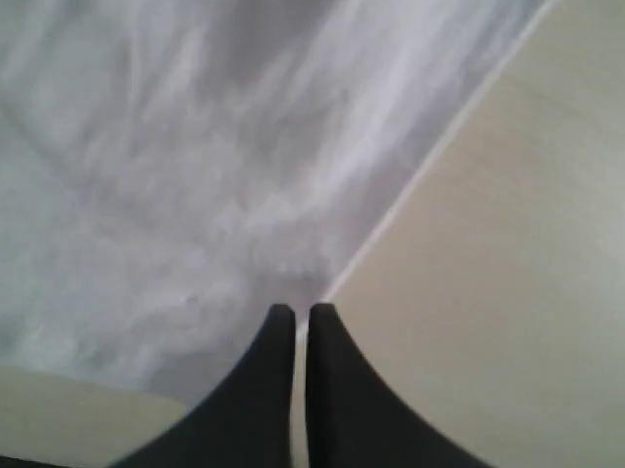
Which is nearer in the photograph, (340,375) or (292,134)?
(340,375)

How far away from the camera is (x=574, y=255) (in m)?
0.191

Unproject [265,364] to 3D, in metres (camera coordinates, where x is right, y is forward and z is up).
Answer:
(-0.008, 0.089, -0.024)

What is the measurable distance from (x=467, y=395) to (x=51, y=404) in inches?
6.89

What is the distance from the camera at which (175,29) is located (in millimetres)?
126

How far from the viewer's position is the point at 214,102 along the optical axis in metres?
0.136

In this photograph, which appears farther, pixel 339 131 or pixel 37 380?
pixel 37 380

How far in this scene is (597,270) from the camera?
197mm

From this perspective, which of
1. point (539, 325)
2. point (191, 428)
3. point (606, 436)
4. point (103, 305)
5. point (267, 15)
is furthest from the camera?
point (606, 436)

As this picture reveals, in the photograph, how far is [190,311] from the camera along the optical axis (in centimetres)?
17.2

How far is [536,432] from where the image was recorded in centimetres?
25.0

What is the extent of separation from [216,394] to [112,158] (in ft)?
0.294

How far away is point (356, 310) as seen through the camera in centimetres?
18.9

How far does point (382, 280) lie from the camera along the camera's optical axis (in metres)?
0.183

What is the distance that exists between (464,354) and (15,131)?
18.6cm

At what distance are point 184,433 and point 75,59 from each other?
0.346 feet

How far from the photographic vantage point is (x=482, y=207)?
172mm

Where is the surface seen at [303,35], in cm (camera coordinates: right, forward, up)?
(-0.2, 12.8, 5.3)

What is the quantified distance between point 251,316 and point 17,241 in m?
0.079

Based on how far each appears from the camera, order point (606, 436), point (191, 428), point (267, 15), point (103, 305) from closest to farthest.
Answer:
1. point (191, 428)
2. point (267, 15)
3. point (103, 305)
4. point (606, 436)

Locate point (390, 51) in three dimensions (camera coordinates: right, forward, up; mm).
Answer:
(22, 134, 51)

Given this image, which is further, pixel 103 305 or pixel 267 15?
pixel 103 305

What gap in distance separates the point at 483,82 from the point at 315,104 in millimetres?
52
